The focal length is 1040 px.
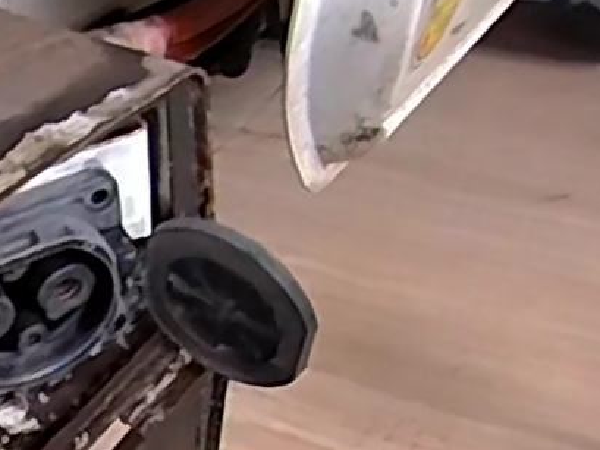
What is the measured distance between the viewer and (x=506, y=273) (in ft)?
3.477

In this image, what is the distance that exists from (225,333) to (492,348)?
587 mm

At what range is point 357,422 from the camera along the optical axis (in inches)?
33.14

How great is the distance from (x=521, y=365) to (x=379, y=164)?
0.286 m

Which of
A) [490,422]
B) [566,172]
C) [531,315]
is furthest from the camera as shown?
[566,172]

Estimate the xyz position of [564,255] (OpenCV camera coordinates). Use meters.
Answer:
(0.282, 0.033, 1.093)

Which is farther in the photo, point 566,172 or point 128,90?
point 566,172

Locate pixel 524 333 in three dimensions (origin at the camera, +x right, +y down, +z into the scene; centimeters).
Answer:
(21.7, 10.5, 99.0)

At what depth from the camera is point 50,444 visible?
401 millimetres

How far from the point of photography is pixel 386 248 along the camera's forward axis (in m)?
1.109

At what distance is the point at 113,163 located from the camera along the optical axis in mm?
402

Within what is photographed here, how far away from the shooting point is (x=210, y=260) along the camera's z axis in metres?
0.396

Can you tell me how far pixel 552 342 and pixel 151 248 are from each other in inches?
25.87

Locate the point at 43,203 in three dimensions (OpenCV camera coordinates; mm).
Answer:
(-92, -8, 385)

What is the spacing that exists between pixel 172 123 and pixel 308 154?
0.909ft

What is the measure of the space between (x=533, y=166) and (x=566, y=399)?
32.9cm

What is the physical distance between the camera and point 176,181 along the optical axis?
16.71 inches

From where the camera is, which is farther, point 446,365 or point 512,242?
point 512,242

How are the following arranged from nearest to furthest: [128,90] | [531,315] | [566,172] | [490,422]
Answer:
[128,90], [490,422], [531,315], [566,172]

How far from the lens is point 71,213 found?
391 millimetres

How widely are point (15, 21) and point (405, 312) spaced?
0.608m

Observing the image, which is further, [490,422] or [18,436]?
[490,422]

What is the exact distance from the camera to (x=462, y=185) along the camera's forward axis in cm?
113.5
